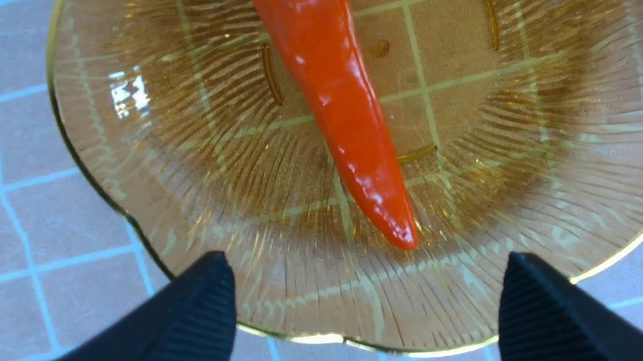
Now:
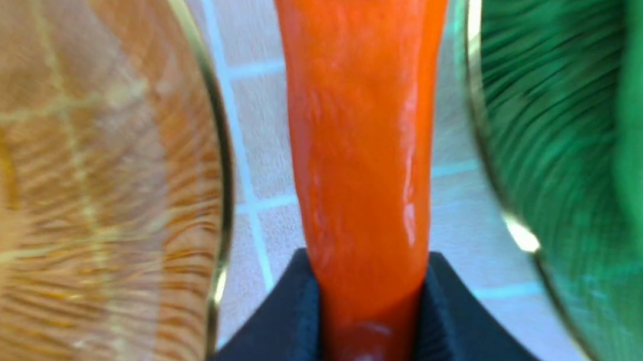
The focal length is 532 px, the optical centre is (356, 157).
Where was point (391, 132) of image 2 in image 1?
out of view
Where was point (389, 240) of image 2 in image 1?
out of view
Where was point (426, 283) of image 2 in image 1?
on the gripper
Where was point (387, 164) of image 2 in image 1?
out of view
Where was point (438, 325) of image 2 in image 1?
on the gripper
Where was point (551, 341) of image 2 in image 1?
out of view
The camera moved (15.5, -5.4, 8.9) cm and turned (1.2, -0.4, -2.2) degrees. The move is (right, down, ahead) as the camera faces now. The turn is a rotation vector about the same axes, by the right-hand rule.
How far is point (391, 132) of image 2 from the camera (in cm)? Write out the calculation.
Match in image 1: out of view, so can't triangulate
Estimated depth ≈ 8.7 cm
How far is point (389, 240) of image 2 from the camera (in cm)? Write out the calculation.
Match in image 1: out of view, so can't triangulate
Estimated depth ≈ 9.2 cm
